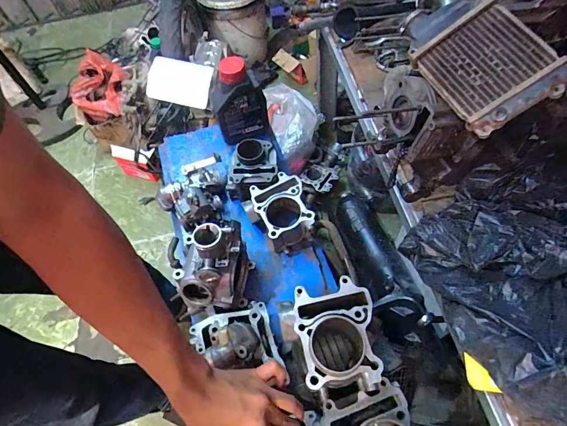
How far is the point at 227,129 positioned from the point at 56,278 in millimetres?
536

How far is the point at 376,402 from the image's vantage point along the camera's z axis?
431 mm

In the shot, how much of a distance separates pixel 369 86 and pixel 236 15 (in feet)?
2.819

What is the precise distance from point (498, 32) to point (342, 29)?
0.495 metres

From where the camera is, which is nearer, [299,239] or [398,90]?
[398,90]

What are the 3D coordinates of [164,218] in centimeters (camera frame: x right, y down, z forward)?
(-45.3, 2.1, 132.6)

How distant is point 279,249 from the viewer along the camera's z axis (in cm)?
68.0

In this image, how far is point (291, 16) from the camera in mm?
1766

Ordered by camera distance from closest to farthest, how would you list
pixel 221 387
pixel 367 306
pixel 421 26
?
1. pixel 221 387
2. pixel 367 306
3. pixel 421 26

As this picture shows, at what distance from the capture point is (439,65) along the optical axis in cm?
52.1

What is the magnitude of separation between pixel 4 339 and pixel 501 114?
787 mm

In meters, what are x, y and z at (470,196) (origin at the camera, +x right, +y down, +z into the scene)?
(0.332, -0.029, 0.616)

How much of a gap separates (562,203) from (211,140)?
27.45 inches

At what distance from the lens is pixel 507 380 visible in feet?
1.420

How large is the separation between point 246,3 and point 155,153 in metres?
0.721

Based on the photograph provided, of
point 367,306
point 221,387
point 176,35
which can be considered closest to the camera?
point 221,387

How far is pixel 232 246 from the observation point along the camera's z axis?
56.9cm

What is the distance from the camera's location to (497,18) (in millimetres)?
494

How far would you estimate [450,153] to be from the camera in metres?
0.598

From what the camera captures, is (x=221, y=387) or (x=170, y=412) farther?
(x=170, y=412)

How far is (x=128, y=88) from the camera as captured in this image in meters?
1.114

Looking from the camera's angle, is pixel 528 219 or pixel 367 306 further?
pixel 528 219

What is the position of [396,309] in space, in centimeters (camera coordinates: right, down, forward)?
(28.5, 24.5, 88.1)
